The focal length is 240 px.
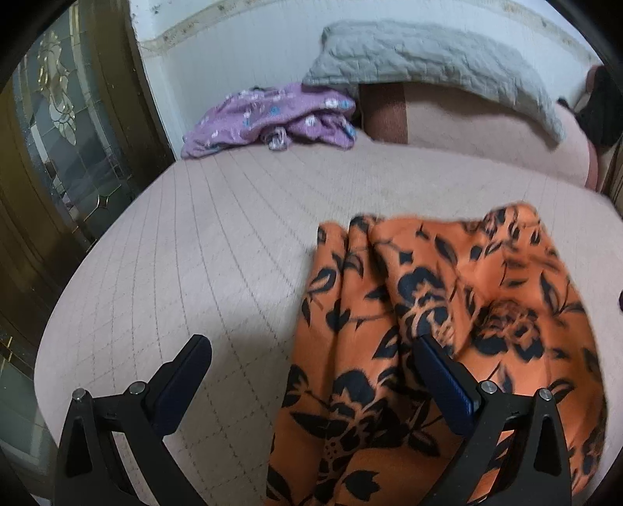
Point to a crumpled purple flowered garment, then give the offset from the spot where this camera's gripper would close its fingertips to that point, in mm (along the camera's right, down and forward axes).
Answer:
[269, 117], offset (-83, -337, 279)

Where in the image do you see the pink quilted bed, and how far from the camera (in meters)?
(195,234), 0.292 meters

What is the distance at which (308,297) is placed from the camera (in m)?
0.153

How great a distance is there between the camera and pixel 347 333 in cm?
12.1

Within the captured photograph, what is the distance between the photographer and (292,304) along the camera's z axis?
19.7cm

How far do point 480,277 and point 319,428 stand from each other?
14.8 centimetres

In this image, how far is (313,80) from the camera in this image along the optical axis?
0.380 metres

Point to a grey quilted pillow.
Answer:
(428,58)

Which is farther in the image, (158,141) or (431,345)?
(158,141)

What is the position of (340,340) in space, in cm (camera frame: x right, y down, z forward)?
(1.6, 3.9, 12.1)

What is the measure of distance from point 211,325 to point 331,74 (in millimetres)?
487

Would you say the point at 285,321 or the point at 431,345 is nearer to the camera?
the point at 431,345

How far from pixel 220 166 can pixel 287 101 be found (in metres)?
0.193

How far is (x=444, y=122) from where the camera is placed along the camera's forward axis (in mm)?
397

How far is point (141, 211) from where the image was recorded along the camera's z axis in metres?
0.393

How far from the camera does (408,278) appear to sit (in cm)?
12.1

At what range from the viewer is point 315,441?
0.318 feet

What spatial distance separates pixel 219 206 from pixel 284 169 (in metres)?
0.128

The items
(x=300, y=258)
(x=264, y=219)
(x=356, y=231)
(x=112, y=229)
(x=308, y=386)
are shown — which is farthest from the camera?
(x=112, y=229)

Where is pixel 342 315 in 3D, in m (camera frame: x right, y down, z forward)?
(0.018, 0.027, 0.131)
